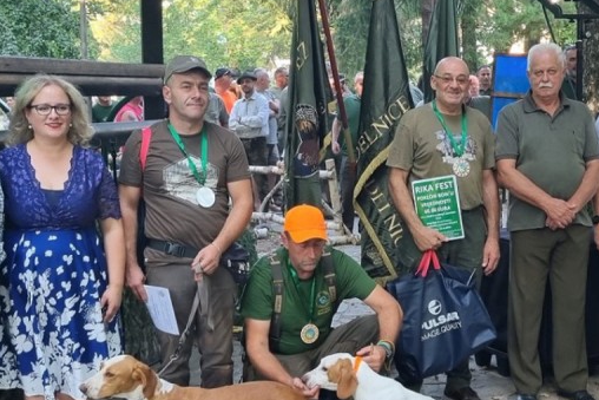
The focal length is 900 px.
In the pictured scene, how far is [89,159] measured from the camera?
13.7 ft

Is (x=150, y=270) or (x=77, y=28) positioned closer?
(x=150, y=270)

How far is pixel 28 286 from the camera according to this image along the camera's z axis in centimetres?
401

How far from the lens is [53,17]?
14.6 metres

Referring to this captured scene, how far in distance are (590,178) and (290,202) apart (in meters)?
1.80

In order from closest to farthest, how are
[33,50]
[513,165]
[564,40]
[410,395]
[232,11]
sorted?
1. [410,395]
2. [513,165]
3. [33,50]
4. [564,40]
5. [232,11]

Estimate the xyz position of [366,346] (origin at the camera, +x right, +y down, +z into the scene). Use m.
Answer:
(0.33, 0.73, 4.47)

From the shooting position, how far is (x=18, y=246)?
158 inches

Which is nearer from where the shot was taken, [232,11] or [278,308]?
[278,308]

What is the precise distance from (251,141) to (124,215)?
29.7 ft

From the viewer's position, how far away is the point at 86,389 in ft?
12.1

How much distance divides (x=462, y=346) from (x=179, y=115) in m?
1.92

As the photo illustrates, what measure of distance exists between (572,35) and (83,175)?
2457cm

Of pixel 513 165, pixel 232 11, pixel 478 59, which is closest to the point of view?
pixel 513 165

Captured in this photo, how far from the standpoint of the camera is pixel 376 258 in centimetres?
551

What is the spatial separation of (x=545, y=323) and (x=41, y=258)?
10.2ft

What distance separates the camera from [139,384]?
3.79m

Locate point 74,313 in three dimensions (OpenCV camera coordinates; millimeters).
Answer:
(-1030, 519, 4081)

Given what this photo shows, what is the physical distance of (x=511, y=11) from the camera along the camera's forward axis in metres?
28.2

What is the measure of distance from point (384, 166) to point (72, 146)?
2.07 meters

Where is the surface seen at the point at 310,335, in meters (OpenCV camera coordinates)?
(0.06, 0.68, 4.47)

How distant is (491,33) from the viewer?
2893 cm

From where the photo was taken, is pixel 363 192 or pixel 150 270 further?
pixel 363 192
